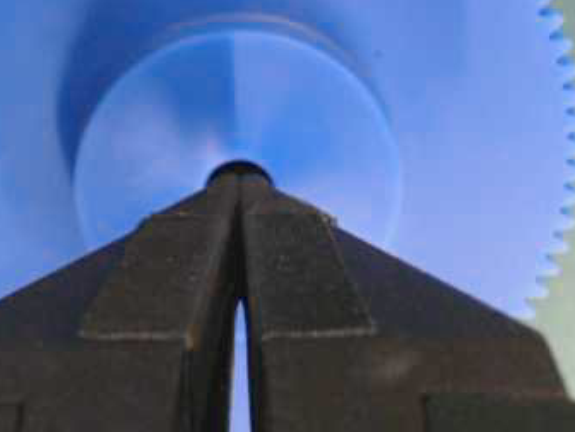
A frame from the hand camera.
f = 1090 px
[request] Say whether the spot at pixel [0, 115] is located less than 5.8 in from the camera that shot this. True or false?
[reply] False.
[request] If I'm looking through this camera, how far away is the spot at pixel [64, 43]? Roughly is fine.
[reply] Roughly 20 cm.
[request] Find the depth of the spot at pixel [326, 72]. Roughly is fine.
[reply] Roughly 19 cm.
